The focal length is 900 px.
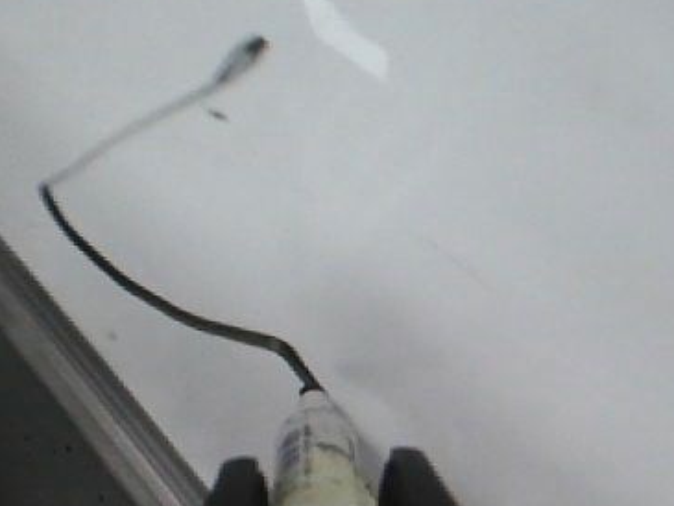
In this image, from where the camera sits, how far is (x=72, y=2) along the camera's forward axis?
0.788 ft

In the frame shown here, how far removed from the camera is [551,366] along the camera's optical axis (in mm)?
179

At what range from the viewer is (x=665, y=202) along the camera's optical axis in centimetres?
16.6

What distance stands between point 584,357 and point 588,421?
1.3 centimetres

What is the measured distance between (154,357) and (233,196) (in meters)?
0.049

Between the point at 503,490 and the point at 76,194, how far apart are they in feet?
0.447

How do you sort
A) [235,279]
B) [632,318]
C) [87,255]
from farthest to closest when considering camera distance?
[87,255]
[235,279]
[632,318]

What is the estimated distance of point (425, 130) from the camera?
19.0 centimetres

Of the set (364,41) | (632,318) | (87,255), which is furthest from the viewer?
(87,255)

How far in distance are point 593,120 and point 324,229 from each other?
0.064m

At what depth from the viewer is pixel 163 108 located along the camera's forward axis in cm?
22.7

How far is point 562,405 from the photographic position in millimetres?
179

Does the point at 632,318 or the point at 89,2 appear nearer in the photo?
the point at 632,318

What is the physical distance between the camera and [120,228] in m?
0.237

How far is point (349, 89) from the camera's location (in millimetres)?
199

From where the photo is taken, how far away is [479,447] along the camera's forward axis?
0.619 ft

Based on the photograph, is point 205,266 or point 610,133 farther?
point 205,266

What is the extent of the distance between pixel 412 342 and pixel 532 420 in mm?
30

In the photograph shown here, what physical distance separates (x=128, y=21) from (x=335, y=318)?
0.308ft

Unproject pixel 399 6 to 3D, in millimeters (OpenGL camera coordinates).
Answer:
(13, 52, -191)

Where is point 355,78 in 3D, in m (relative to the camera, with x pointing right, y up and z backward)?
(0.004, 0.038, -0.198)

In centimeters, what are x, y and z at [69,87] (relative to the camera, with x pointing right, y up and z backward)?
(-7.2, 4.4, -24.3)

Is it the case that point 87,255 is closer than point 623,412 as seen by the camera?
No
